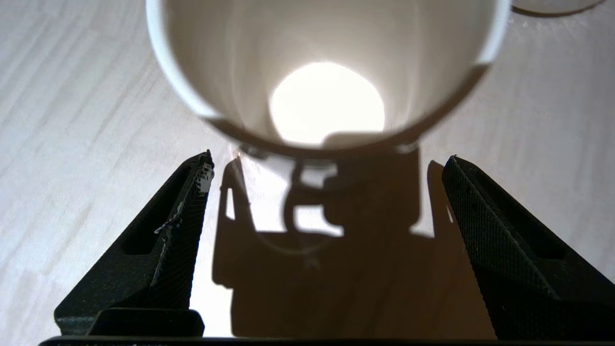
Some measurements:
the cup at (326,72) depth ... 5.7 inches
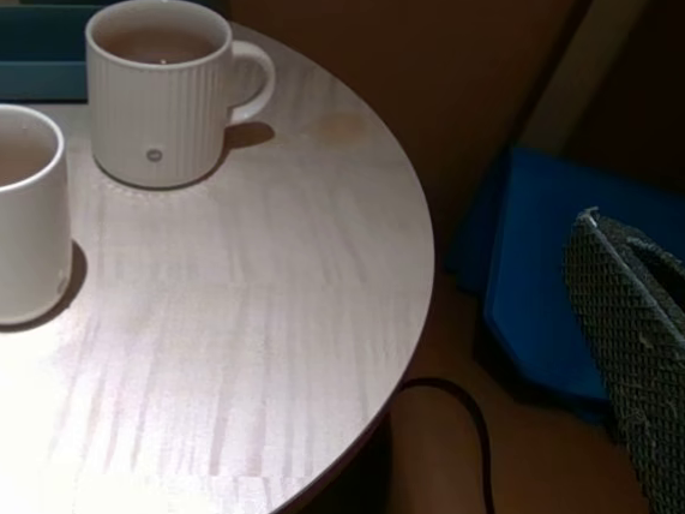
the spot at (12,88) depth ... 20.5 inches
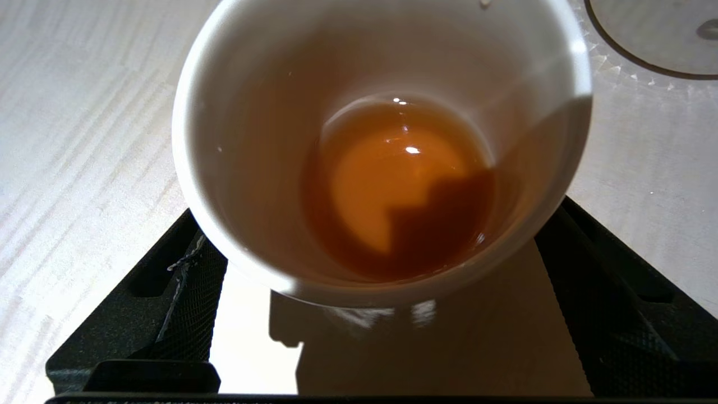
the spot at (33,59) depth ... 7.7 inches
